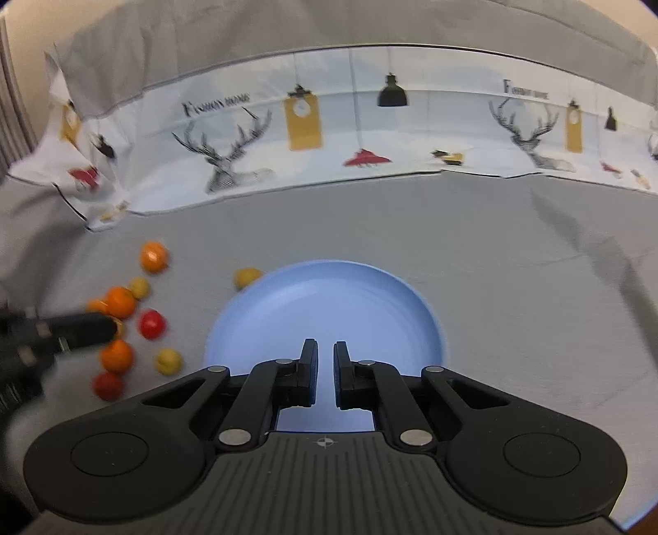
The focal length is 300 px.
### how far away is the grey cloth at (513, 268) from the camera in this shot
Round it. Use a full sentence.
The grey cloth at (513, 268) is at a depth of 31 cm.

### what is distance of the spot at pixel (461, 410) to the camera
Round it. Use a full sentence.
The camera is separated from the spot at pixel (461, 410) by 6 cm.

### Which one's nearer, the empty blue plate at (329, 304) or the spot at pixel (512, 197)? Use a full sentence.
In this photo, of the empty blue plate at (329, 304) and the spot at pixel (512, 197), the one closer to the camera is the empty blue plate at (329, 304).

### How far off is the spot at pixel (573, 265) from whoever took this picture? Round it. Use a full sentence.
From where the picture was taken, the spot at pixel (573, 265) is about 30 cm away.

### depth check: the spot at pixel (310, 465) beyond the spot at pixel (493, 400)? (yes/no)
No

